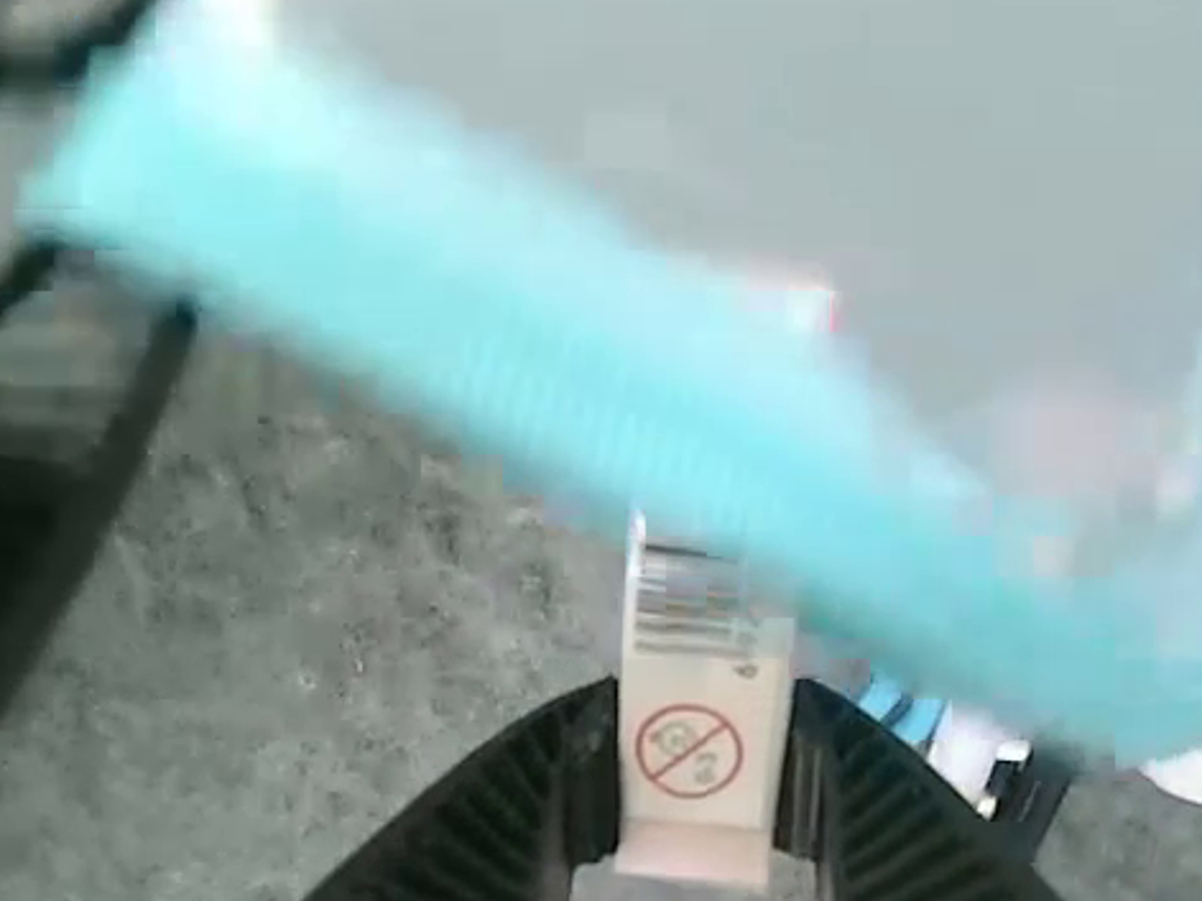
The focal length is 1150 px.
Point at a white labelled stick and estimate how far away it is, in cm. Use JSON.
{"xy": [695, 751], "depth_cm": 11.9}
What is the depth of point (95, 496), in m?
0.096
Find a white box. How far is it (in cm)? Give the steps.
Location: (695, 818)
Endpoints: (621, 696), (789, 705)
Span in the image = sqrt((789 - 621)^2 + (705 - 696)^2) = 168 px
Physical span ≈ 1.7 cm
Distance = focal length * physical span / span in the image = 1150 * 1.7 / 168 = 11.6 cm
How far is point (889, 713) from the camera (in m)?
0.211
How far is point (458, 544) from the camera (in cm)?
20.2
